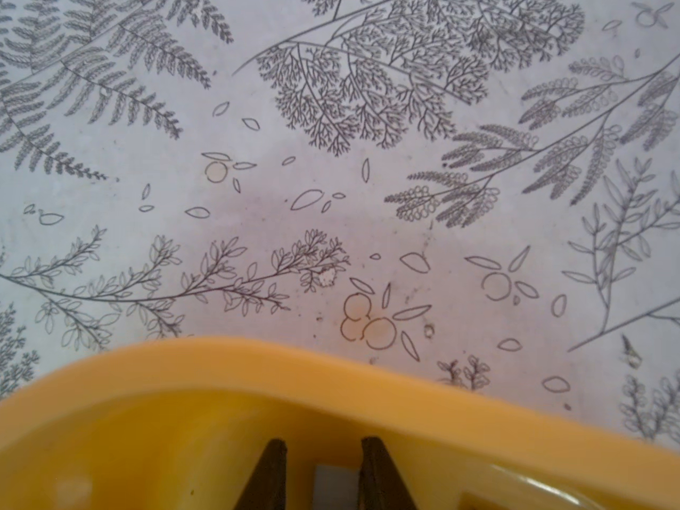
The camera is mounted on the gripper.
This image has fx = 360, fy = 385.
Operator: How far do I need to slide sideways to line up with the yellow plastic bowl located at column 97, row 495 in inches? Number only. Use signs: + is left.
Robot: +1.8
